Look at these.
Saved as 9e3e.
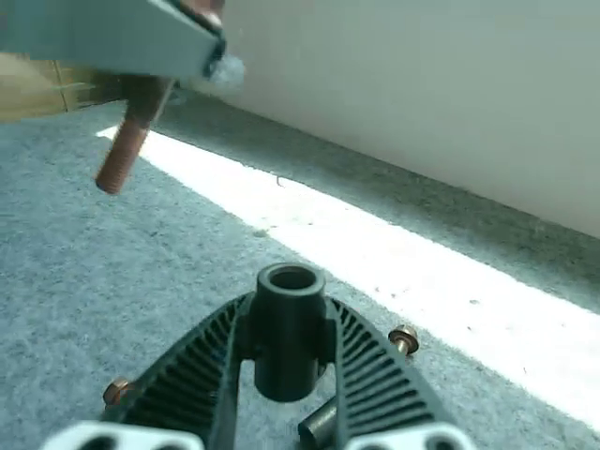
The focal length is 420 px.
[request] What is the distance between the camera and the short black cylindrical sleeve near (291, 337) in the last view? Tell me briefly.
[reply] The depth is 11.4 centimeters.
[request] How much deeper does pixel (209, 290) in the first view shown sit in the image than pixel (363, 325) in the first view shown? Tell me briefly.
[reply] Pixel (209, 290) in the first view shown is 21.4 centimeters farther back.
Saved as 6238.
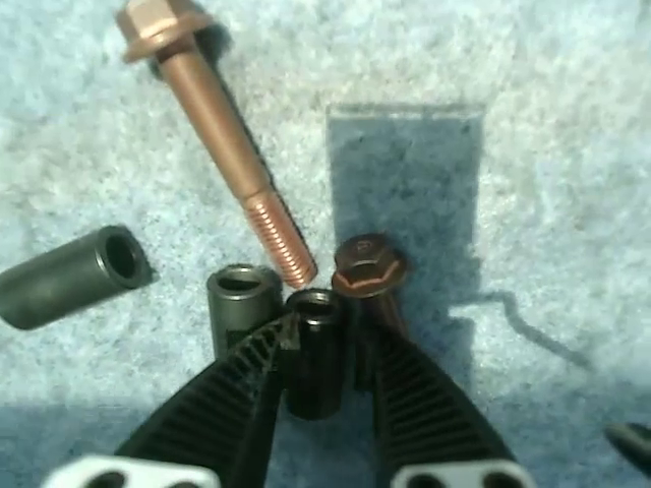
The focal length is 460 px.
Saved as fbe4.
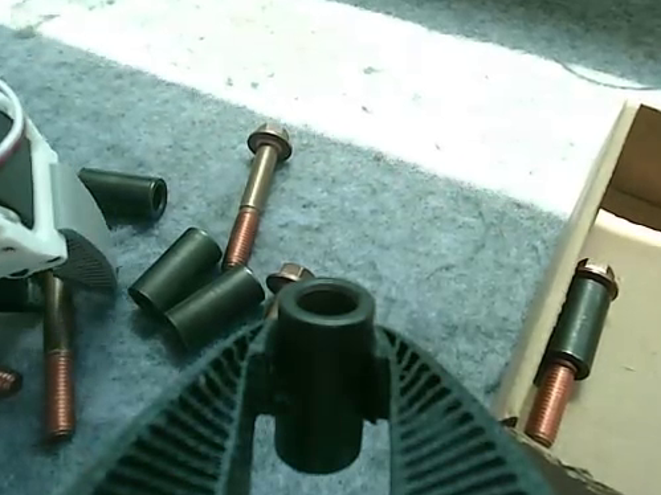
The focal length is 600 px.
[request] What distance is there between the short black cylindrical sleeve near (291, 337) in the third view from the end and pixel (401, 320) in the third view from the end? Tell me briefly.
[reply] I get 21.2 centimeters.
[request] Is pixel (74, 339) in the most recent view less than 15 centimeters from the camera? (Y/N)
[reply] N
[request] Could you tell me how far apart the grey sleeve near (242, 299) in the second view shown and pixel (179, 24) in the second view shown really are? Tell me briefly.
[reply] Roughly 6.2 centimeters.
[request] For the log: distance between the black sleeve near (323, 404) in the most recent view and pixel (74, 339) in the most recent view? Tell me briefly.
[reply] It's about 14.4 centimeters.
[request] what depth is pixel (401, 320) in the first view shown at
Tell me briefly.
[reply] The camera is 31.0 centimeters from pixel (401, 320) in the first view shown.
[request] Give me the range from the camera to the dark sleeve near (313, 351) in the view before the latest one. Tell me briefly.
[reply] About 11.4 centimeters.
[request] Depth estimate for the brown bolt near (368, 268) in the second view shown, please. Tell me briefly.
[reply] About 10.8 centimeters.
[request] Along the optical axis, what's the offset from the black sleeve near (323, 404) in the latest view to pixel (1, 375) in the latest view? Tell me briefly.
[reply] Estimated 9.5 centimeters.
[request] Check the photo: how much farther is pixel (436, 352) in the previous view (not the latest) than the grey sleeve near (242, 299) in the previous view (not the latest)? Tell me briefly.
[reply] Looks like 2.6 centimeters.
